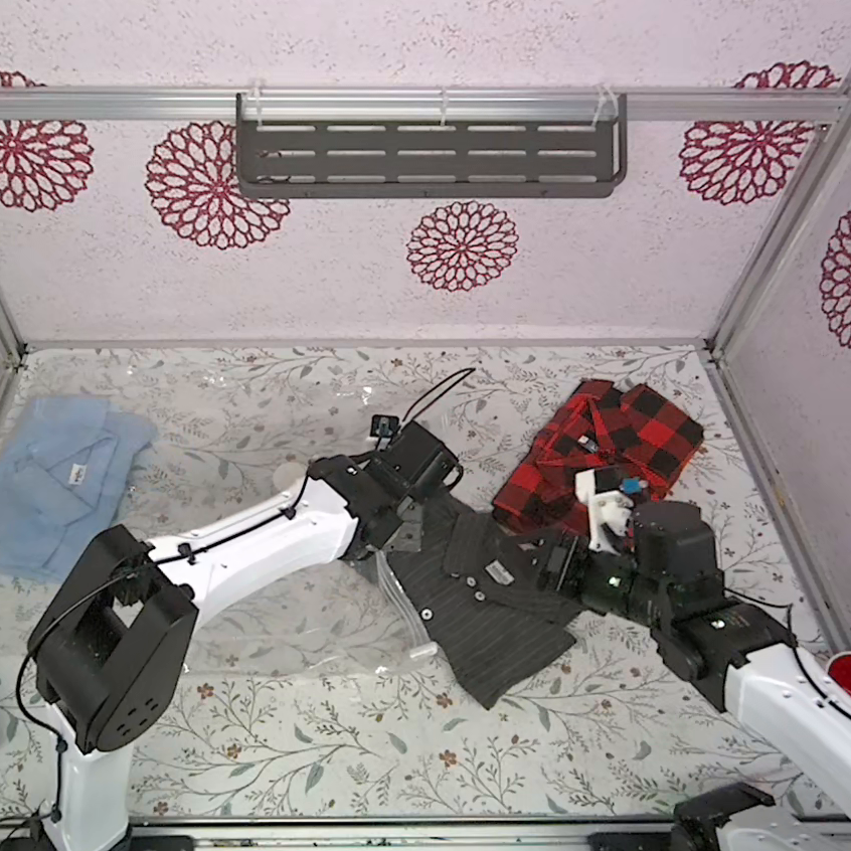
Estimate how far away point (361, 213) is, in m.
1.098
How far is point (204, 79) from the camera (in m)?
0.942
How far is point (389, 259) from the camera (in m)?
1.160
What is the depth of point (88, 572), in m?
0.507
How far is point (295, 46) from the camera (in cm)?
91.0
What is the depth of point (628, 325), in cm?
126.9
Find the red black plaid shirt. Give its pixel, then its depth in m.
(639, 423), 1.089 m
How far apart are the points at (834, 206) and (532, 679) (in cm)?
75.8
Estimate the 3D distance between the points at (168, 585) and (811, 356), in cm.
99.6
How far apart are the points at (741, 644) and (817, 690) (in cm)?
6.1
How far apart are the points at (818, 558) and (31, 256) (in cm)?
121.1
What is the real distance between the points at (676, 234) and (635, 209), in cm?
9.1
